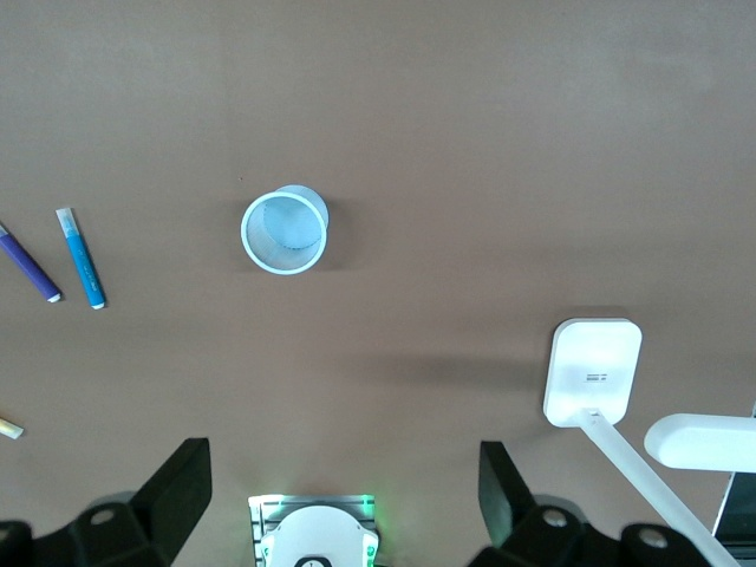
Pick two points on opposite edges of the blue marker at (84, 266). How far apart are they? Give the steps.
Actual size ~ 13.2 cm
Endpoints: (62, 209), (100, 308)
Size in the image = sqrt((100 - 62)**2 + (308 - 209)**2) = 106 px
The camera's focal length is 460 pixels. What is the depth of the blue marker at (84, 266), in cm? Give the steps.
Depth = focal length * actual size / size in the image = 460 * 13.2 / 106 = 57.3 cm
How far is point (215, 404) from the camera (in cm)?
65.8
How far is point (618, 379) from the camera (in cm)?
64.2
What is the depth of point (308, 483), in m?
0.707
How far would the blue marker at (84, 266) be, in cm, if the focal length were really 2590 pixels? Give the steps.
Depth = focal length * actual size / size in the image = 2590 * 13.2 / 106 = 322.5 cm
